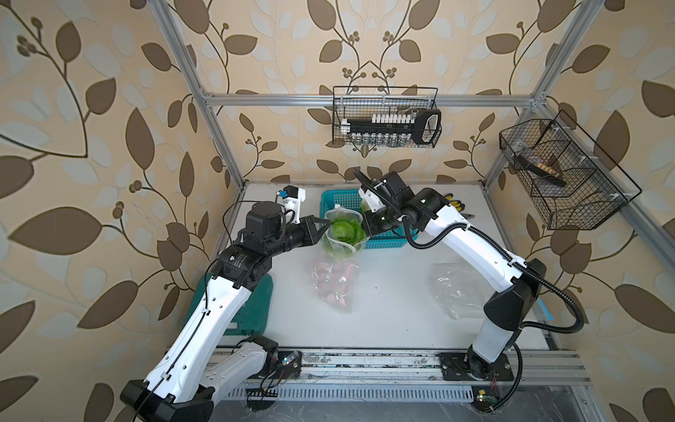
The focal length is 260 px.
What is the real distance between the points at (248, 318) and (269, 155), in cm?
67.2
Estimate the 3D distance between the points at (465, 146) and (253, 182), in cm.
99.1
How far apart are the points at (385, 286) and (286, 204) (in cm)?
50.7
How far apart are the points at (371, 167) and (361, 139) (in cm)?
31.2
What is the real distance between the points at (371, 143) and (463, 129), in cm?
42.0
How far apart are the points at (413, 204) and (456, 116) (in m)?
0.661
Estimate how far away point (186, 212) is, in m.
0.873
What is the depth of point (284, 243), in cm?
55.4
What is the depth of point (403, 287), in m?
0.891
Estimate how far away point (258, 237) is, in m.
0.494
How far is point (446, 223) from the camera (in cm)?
50.5
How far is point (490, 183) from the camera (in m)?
1.222
